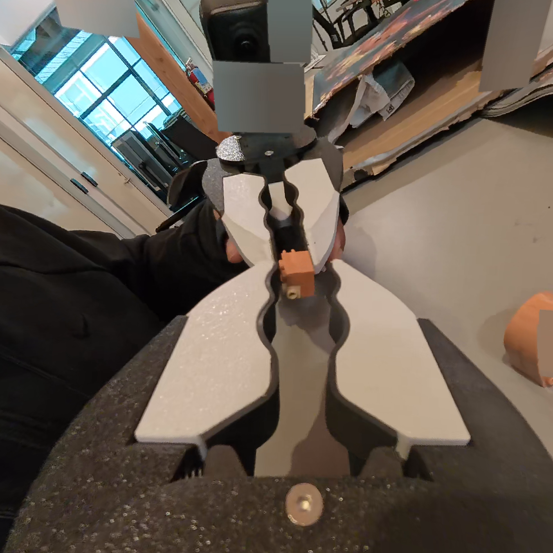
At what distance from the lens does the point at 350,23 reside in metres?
3.646

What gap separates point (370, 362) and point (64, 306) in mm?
267

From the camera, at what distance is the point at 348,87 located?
17.14 inches

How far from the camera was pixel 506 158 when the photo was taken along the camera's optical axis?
0.237m

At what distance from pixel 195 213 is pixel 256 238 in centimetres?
22.1

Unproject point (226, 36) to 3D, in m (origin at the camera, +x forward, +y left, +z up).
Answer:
(0.193, 0.028, 0.139)

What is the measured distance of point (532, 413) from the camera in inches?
4.85

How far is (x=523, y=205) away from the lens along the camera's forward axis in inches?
7.75

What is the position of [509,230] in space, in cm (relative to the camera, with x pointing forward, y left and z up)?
(19.1, -15.1, 2.9)

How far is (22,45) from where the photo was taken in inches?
146.23

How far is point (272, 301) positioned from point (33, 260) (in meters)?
0.273

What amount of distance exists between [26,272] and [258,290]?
0.824 ft

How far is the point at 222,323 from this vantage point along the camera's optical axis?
9.3 centimetres

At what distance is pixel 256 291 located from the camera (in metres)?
0.106

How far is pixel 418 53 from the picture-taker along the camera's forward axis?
508 mm

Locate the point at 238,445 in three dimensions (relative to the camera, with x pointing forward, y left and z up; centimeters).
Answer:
(7.0, 0.8, -3.8)

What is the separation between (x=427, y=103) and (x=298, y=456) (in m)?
0.421
